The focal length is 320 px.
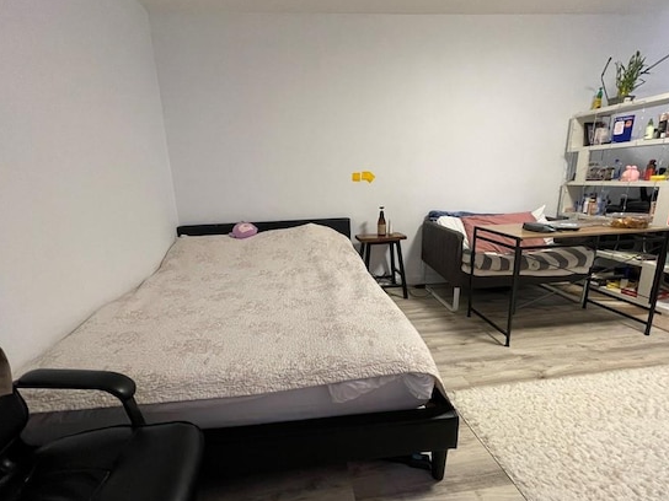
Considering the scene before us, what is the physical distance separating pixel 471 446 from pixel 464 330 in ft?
3.54

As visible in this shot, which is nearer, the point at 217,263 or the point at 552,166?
the point at 217,263

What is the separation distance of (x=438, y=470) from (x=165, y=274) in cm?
190

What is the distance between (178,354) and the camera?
1102 millimetres

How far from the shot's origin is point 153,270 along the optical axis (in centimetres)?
224

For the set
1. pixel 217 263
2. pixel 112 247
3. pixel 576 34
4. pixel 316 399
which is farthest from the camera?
pixel 576 34

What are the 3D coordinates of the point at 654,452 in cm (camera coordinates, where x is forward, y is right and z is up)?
(131, 132, -84)

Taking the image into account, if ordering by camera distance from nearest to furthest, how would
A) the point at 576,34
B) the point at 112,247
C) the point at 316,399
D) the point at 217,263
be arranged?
the point at 316,399, the point at 112,247, the point at 217,263, the point at 576,34

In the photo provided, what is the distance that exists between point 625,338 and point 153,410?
9.30 ft

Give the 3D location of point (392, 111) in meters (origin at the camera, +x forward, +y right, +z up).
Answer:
(2.99, 0.54, 1.29)

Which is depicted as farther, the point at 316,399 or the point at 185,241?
the point at 185,241

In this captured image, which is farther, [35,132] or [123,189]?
[123,189]

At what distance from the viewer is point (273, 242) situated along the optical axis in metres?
2.55

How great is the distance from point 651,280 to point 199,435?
3.34 meters

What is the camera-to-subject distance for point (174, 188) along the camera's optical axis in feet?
9.29

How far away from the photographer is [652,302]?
2216 millimetres

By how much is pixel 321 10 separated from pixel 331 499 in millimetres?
3302

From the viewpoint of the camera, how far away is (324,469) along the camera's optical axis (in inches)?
48.7

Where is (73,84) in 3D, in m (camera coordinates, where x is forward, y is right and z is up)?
(1.51, -1.26, 0.80)

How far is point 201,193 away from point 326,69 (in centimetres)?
158

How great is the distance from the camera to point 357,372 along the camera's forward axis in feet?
3.39

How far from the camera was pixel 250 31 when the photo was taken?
8.85ft

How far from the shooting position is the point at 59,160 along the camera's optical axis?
1.37 m
